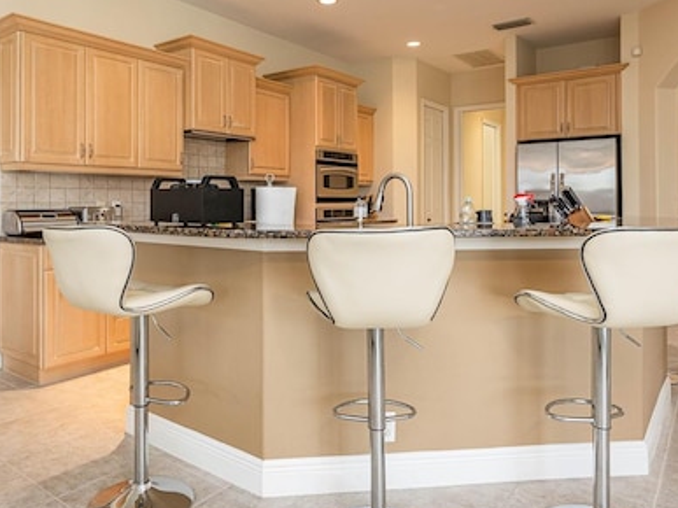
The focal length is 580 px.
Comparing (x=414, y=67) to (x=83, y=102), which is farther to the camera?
(x=414, y=67)

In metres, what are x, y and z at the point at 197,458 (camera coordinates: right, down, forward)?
(-0.60, 0.86, 2.39)

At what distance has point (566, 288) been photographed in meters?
2.33

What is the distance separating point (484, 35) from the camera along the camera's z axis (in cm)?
610

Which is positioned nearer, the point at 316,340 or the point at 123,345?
the point at 316,340

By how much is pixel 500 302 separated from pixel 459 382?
353mm

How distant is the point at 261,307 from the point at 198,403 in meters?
0.60

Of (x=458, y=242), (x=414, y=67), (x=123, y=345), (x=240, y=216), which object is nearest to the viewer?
(x=458, y=242)

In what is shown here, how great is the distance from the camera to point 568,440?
2386 millimetres

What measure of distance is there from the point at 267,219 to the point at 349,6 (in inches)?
122

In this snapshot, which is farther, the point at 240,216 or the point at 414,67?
the point at 414,67

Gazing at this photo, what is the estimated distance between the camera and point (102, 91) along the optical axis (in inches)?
156

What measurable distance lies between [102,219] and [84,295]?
2405mm

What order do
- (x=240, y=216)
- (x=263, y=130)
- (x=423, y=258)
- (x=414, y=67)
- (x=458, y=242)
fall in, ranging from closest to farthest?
1. (x=423, y=258)
2. (x=458, y=242)
3. (x=240, y=216)
4. (x=263, y=130)
5. (x=414, y=67)

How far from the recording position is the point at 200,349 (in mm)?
2396

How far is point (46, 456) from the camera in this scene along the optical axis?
247cm

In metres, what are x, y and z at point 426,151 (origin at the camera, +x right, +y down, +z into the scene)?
(1.07, -1.27, 7.27)

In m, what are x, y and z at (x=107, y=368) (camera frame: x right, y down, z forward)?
(-1.60, 0.79, 3.91)

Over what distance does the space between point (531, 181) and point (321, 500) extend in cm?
476

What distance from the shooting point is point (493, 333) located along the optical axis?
2.31 metres

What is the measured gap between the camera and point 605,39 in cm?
630

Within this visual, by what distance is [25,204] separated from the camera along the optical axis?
388 cm

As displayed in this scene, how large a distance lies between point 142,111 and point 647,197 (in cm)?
452
